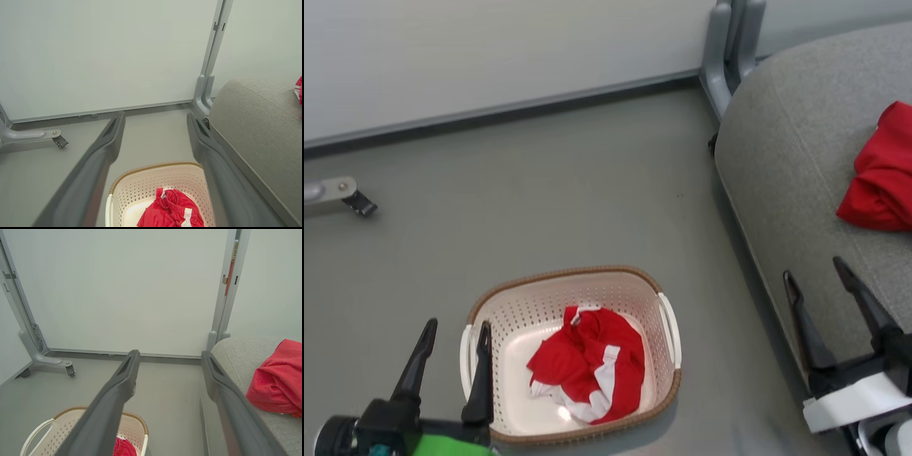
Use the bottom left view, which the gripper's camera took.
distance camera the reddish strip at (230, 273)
It's 63.4 centimeters away.

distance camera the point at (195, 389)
It's 72.7 centimeters away.

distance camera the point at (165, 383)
It's 77.7 centimeters away.

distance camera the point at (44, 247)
It's 68.9 centimeters away.

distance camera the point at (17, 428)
It's 61.6 centimeters away.

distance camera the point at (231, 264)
It's 61.8 centimeters away.

